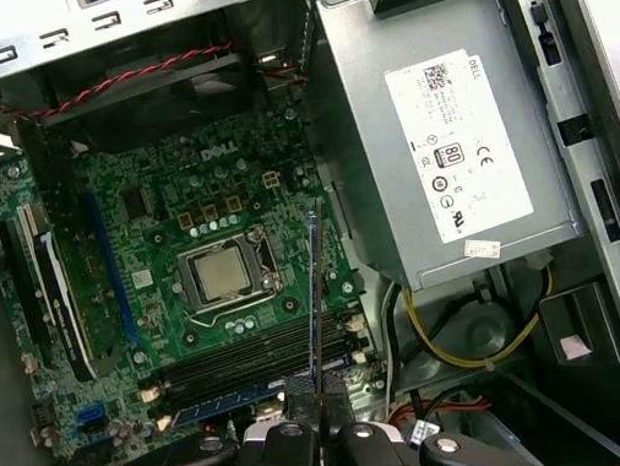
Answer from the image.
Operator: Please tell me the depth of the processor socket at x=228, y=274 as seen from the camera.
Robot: approx. 34.5 centimetres
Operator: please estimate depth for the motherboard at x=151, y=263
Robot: approx. 34.9 centimetres
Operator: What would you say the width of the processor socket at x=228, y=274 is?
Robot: approx. 6.7 centimetres
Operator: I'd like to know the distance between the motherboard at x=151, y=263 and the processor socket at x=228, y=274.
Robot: approx. 5.7 centimetres
